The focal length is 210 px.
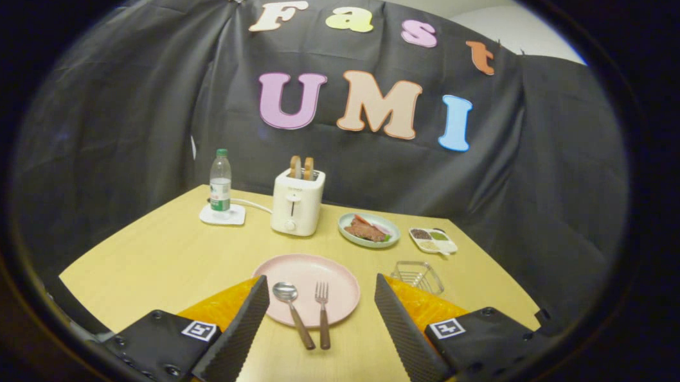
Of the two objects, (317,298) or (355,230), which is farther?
(355,230)

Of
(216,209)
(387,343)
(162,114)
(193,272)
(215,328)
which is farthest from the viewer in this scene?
(162,114)

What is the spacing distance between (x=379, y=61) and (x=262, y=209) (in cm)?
86.7

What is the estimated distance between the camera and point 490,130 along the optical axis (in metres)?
0.821

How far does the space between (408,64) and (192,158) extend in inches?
45.05

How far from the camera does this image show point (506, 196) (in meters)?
0.860

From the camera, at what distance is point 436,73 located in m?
0.770

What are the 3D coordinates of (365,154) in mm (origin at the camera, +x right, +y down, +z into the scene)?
(110, -181, 890)

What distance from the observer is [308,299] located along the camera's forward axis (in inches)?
12.74

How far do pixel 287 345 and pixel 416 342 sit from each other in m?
0.261

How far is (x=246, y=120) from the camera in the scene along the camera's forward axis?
2.698 feet

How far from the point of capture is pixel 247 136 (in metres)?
0.843

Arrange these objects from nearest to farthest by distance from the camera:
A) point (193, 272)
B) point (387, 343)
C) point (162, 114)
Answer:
point (387, 343), point (193, 272), point (162, 114)

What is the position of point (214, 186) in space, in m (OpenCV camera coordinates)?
(-0.339, -0.016, 0.498)

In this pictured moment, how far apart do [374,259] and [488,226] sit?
0.851 meters

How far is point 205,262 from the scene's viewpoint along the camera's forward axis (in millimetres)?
349

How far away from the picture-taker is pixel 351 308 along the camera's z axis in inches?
12.18

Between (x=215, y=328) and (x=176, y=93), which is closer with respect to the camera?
(x=215, y=328)

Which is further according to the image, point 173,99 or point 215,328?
point 173,99

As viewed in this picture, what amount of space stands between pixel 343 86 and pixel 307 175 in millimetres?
527

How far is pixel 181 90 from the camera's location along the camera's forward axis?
0.661m

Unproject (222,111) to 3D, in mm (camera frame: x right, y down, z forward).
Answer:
(-532, -429, 796)

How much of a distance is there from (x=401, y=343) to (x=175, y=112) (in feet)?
3.677
